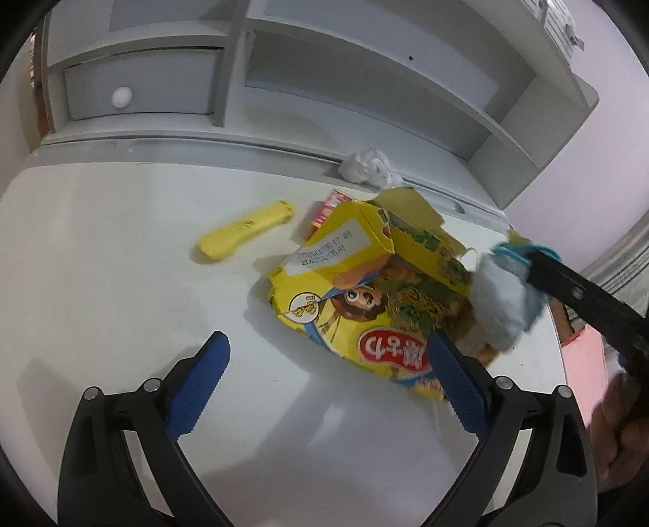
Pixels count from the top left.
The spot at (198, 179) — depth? Around 0.175 metres
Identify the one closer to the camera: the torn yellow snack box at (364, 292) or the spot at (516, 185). The torn yellow snack box at (364, 292)
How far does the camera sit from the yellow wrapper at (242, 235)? Around 0.155 metres
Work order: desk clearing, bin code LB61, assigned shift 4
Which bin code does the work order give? Bin code LB61
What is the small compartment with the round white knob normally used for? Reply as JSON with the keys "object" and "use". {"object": "drawer", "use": "storing small items"}
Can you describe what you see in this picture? A gripper with blue pads reaches over a white desk holding a crumpled yellow package and other small items, with grey shelves behind and a person's hand at the right.
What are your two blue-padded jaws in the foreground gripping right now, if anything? They are open and not gripping anything.
